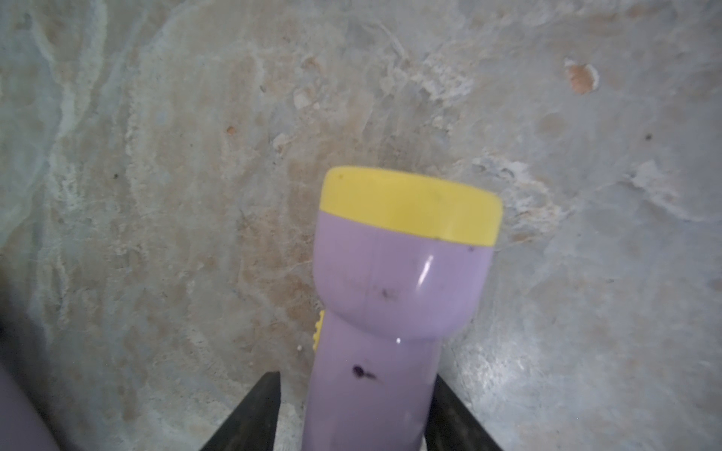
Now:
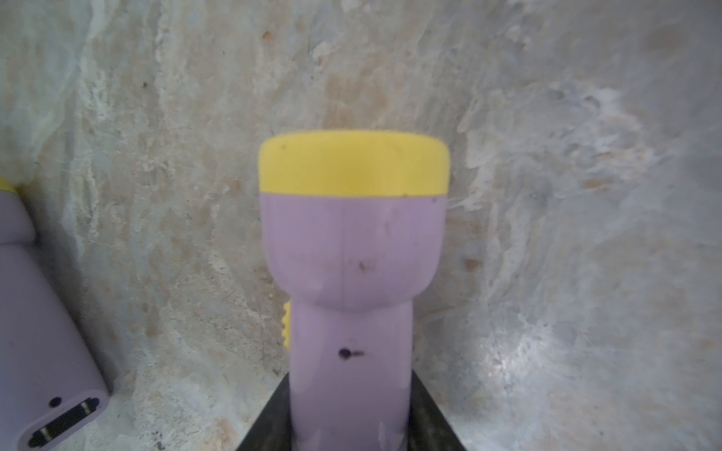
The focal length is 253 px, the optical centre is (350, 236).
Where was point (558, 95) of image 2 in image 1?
[481, 168]
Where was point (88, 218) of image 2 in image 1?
[57, 305]
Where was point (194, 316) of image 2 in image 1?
[174, 393]
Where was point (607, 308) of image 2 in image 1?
[550, 341]
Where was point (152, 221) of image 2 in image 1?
[126, 303]
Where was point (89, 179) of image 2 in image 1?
[58, 267]
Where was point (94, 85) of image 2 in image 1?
[63, 178]
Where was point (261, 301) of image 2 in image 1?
[242, 370]
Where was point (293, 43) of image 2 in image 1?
[255, 135]
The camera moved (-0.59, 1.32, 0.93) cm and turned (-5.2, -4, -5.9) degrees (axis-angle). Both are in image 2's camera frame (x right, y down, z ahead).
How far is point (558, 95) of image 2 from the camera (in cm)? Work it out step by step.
Match in image 1: (481, 168)
Lens distortion: small, but non-square pixels can throw off triangulation
Estimated depth ≈ 7.2 cm
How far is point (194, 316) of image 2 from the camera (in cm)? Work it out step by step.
Match in image 1: (174, 393)
Lens distortion: small, but non-square pixels can throw off triangulation
Estimated depth ≈ 11.3 cm
